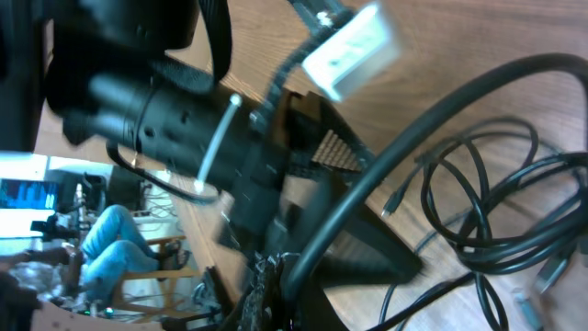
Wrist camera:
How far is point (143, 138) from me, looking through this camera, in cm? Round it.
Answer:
Close to 14 cm.
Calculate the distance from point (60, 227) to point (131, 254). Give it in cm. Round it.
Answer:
It's about 65 cm.
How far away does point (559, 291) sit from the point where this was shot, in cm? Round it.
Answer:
Approximately 23 cm.
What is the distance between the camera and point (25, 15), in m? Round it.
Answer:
Roughly 0.11 m.
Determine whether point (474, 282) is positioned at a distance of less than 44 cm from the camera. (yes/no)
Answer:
yes
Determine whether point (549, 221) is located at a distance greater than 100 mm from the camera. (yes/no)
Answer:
yes
